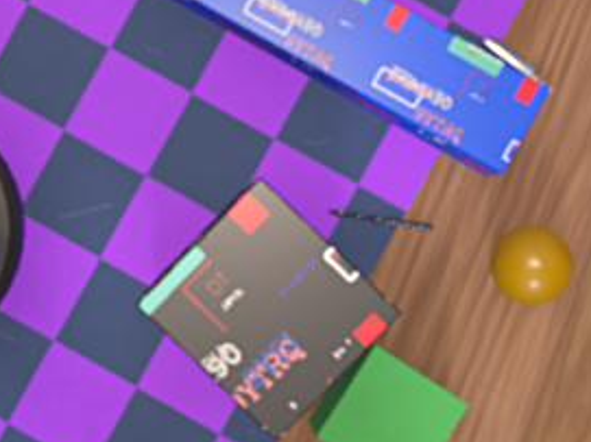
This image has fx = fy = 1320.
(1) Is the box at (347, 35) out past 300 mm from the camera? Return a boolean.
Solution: True
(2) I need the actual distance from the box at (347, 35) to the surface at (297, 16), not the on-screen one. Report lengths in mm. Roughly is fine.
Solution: Approximately 26 mm
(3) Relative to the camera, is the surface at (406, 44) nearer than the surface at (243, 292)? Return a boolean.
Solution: False
